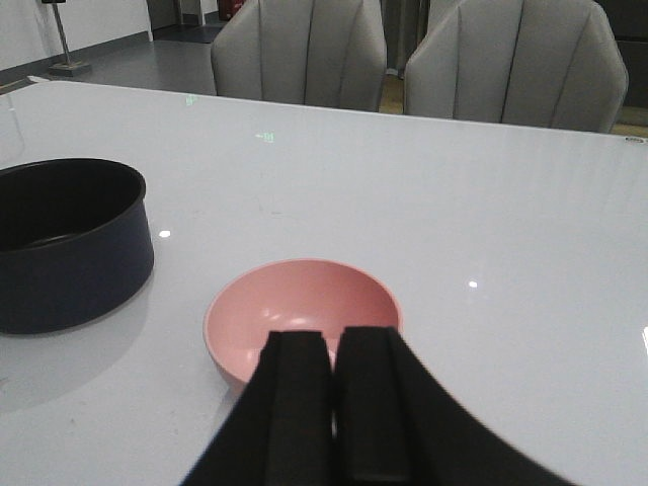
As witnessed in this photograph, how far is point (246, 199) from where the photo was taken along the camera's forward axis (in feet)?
2.01

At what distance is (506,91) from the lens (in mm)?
1152

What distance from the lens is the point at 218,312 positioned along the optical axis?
0.36 m

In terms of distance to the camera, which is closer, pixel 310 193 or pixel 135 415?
pixel 135 415

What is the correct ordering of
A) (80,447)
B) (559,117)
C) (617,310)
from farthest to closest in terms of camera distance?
(559,117) → (617,310) → (80,447)

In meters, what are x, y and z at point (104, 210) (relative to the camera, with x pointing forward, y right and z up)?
(0.536, -0.240, 0.024)

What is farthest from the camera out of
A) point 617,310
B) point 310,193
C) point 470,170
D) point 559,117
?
point 559,117

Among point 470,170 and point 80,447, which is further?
point 470,170

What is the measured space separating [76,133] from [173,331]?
0.55 m

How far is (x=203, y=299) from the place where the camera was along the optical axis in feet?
1.48

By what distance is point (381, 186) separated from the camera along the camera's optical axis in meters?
0.64

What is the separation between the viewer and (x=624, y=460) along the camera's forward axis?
1.029 ft

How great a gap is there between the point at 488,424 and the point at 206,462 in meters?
0.31

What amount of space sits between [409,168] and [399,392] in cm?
61.6

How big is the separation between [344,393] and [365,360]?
0.01 meters

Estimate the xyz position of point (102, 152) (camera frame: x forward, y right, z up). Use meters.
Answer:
(0.749, -0.338, 0.120)

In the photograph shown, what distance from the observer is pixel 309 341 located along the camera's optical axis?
0.350 ft

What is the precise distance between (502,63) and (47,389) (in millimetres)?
1096

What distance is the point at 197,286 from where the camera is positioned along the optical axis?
1.534ft

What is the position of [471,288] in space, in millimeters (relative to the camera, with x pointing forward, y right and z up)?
(463, 133, -52)

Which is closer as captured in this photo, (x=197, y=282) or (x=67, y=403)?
(x=67, y=403)

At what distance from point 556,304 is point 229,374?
29.6cm

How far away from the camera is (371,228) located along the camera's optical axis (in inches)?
21.83
